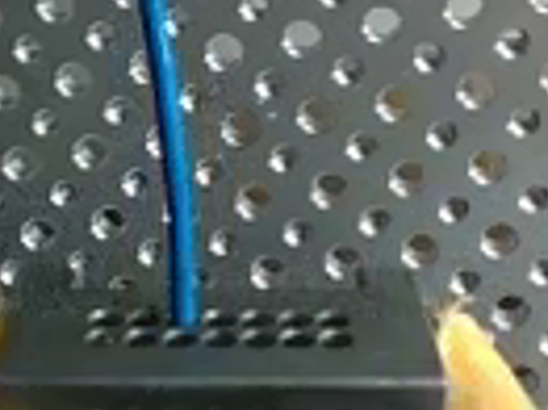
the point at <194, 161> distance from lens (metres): 0.327
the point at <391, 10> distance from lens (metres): 0.312
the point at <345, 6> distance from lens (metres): 0.311
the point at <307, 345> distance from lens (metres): 0.119
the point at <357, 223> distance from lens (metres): 0.329
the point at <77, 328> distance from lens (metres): 0.120
